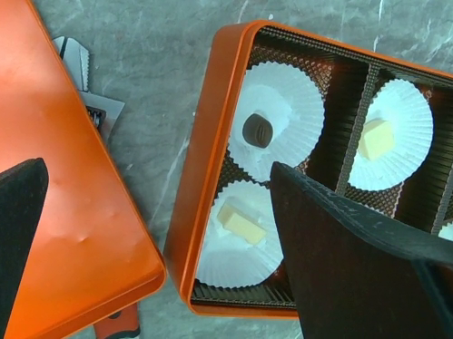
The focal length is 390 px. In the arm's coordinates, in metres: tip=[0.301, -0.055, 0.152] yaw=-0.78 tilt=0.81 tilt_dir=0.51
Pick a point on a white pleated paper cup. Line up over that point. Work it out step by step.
White pleated paper cup: pixel (281, 96)
Spot straight below the gripper: (112, 128)
Error right in the image ≈ 0.130 m
Error up in the image ≈ 0.023 m
Image right, in the arm's axes = (cos(yaw), sin(yaw)) = (cos(-0.78), sin(-0.78)) = (0.711, -0.703)
Image up, in the arm's axes = (-sin(yaw), cos(yaw)) = (0.703, 0.711)
Move = error right × image right + error up × image up = 0.130 × (0.711, -0.703) + 0.023 × (0.703, 0.711) = (0.109, -0.075) m
Target = tip + move = (0.301, -0.055) + (0.109, -0.075) = (0.410, -0.130) m
Distance to move = √(0.109² + (-0.075)²) = 0.132 m
Already lined up (within 0.02 m)? 0.132 ≥ 0.02, so no
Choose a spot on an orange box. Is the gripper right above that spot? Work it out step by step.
Orange box: pixel (348, 71)
Spot straight below the gripper: (112, 128)
Error right in the image ≈ 0.176 m
Error up in the image ≈ 0.043 m
Image right, in the arm's axes = (cos(yaw), sin(yaw)) = (cos(-0.78), sin(-0.78)) = (0.711, -0.703)
Image up, in the arm's axes = (-sin(yaw), cos(yaw)) = (0.703, 0.711)
Move = error right × image right + error up × image up = 0.176 × (0.711, -0.703) + 0.043 × (0.703, 0.711) = (0.155, -0.093) m
Target = tip + move = (0.301, -0.055) + (0.155, -0.093) = (0.456, -0.148) m
Distance to move = √(0.155² + (-0.093)²) = 0.181 m
Lined up (within 0.02 m)? 0.181 ≥ 0.02, so no
